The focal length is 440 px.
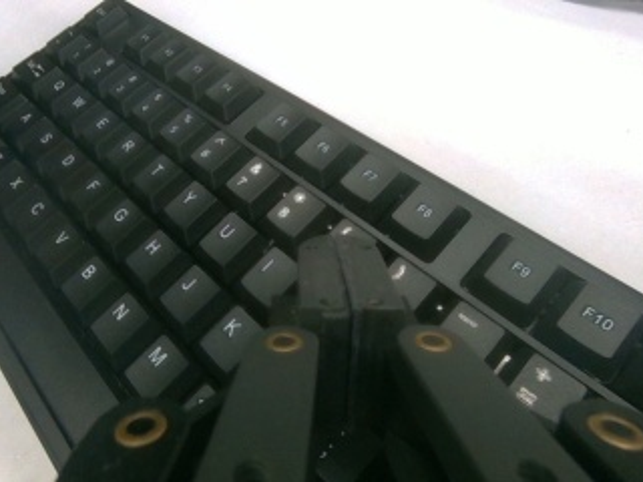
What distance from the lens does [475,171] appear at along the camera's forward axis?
0.15 metres

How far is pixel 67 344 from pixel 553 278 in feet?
0.42

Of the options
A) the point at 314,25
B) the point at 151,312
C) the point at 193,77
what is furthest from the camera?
the point at 314,25

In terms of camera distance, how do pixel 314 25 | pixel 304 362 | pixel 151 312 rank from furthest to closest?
pixel 314 25
pixel 151 312
pixel 304 362

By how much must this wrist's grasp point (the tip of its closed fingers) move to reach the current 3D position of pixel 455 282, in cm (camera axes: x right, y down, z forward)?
(3.2, 0.4, 0.1)

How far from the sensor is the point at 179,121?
15.2 centimetres

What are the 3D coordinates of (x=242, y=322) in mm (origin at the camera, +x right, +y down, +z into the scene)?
(-21, 21, 113)

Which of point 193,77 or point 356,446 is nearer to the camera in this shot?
point 356,446

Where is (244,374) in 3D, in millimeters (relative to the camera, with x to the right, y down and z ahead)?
(-11, 19, 60)

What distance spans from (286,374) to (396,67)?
157 millimetres

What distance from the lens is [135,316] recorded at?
0.390ft

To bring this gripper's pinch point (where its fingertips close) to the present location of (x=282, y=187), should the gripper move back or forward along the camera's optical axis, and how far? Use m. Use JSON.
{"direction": "forward", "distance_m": 0.022}

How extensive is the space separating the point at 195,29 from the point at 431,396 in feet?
0.72

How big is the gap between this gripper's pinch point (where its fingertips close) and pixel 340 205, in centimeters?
2.4

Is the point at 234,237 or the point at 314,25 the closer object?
the point at 234,237

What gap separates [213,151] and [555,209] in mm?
111

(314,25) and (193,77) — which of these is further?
(314,25)

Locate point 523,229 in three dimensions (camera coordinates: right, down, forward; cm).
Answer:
(5.2, -0.3, 11.7)

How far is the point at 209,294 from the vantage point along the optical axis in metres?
0.12

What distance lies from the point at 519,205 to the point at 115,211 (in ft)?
0.43

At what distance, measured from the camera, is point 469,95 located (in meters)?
0.17

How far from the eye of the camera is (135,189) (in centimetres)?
14.3

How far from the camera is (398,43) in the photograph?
0.626 feet

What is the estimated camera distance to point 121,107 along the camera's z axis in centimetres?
16.3

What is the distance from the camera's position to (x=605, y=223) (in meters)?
0.14

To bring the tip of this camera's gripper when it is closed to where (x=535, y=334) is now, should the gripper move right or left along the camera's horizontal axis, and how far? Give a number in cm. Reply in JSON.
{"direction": "right", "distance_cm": 4.8}

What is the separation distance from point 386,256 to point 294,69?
0.11 meters
